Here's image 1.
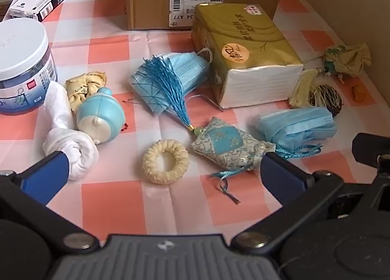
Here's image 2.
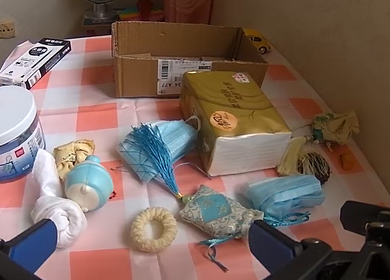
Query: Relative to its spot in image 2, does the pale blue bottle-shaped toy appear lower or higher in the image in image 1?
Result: Higher.
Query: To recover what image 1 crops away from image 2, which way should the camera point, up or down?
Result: Up.
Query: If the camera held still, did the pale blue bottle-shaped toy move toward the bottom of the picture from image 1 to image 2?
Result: Yes.
